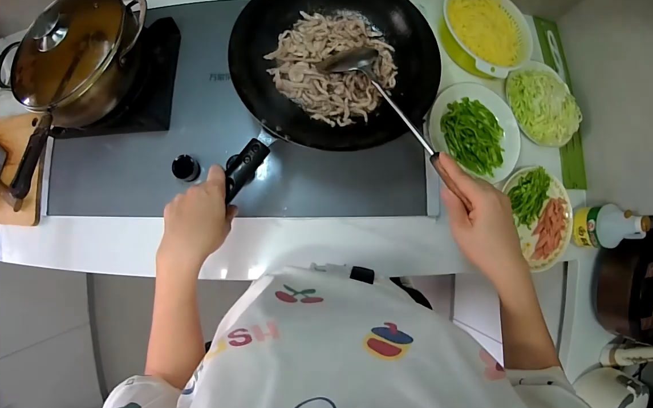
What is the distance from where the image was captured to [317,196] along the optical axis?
59.9cm

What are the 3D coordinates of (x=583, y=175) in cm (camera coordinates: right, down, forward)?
(59.8, -6.5, 65.5)

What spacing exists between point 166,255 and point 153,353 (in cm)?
12.1

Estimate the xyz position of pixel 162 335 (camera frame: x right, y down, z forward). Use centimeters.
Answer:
(-18.1, 14.6, 33.8)

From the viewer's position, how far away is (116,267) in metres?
0.641

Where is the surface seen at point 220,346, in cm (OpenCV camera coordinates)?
(-9.6, 13.0, 29.2)

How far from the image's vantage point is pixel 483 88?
0.621 metres

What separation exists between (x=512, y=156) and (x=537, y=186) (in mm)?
78

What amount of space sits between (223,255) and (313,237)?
0.537 ft

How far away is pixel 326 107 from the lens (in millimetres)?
538

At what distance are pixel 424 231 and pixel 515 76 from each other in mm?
388

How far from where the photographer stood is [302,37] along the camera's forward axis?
0.542 metres

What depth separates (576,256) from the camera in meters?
0.641

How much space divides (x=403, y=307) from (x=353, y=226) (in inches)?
10.70

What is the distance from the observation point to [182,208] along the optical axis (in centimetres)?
37.1

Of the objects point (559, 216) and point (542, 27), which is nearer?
point (559, 216)

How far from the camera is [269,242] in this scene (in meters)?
0.605

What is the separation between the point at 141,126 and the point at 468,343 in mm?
595

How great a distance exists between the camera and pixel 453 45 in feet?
2.006
